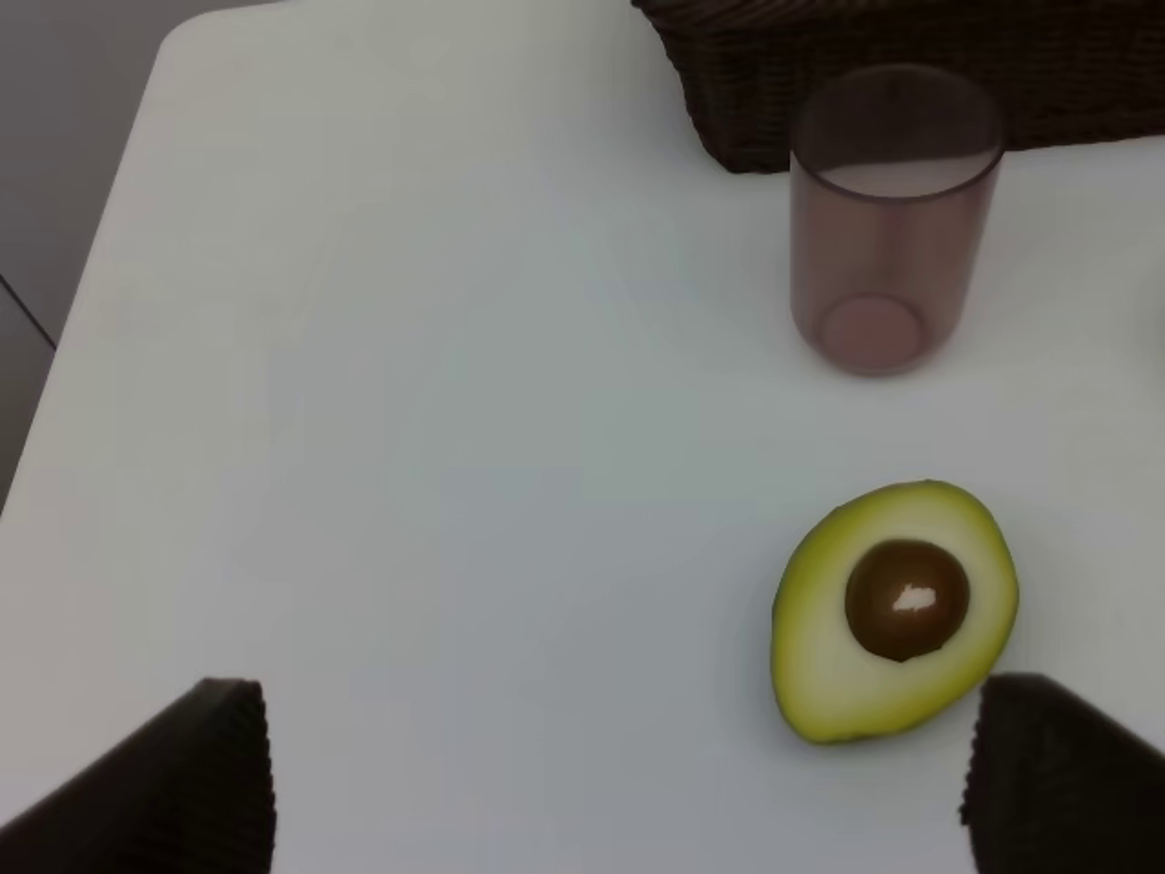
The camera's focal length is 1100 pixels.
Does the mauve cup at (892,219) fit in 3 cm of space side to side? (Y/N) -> N.
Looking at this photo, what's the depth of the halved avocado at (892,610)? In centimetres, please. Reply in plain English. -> From the lens, the halved avocado at (892,610) is about 29.0 cm away.
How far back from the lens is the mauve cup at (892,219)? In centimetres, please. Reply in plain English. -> In this image, the depth of the mauve cup at (892,219) is roughly 31.7 cm.
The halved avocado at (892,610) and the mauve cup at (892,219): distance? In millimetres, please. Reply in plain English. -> The actual distance between the halved avocado at (892,610) and the mauve cup at (892,219) is close to 111 mm.
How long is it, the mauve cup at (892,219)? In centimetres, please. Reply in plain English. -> Measured along its longest side, the mauve cup at (892,219) is about 10.2 cm.
